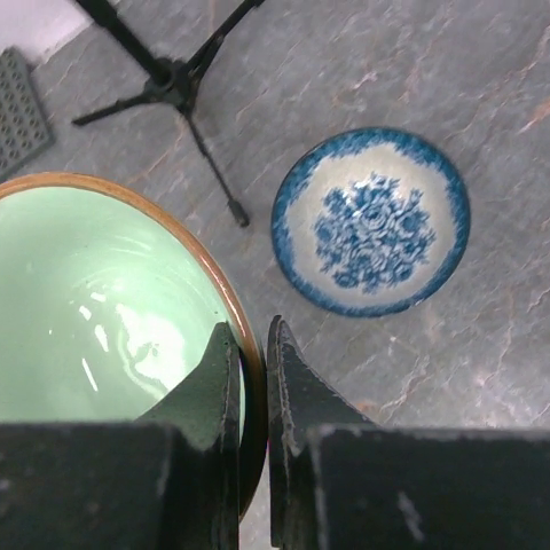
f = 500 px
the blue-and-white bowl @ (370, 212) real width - 11.8 cm.
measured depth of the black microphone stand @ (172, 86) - 37.8 cm.
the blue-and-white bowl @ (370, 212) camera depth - 34.4 cm.
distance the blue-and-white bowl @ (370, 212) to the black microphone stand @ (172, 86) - 17.9 cm.
